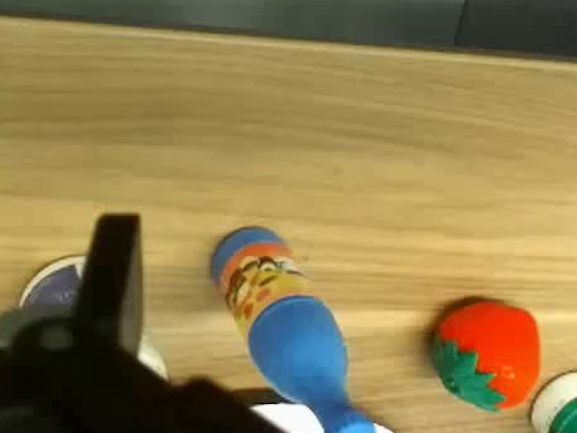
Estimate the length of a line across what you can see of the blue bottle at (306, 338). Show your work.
Physical size ≈ 3.1 cm
Edge pixels: (257, 366), (336, 323)
Size in pixels = √((336 − 257)² + (366 − 323)²) = 90 px
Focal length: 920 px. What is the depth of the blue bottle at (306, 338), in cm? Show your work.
Depth = focal length × physical size / size in pixels = 920 × 3.1 / 90 = 31.7 cm
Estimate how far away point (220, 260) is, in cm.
36.7
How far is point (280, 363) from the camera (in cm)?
31.1
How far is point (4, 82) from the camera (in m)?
0.319
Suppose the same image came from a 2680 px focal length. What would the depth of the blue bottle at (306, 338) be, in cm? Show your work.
Depth = focal length × physical size / size in pixels = 2680 × 3.1 / 90 = 92.3 cm
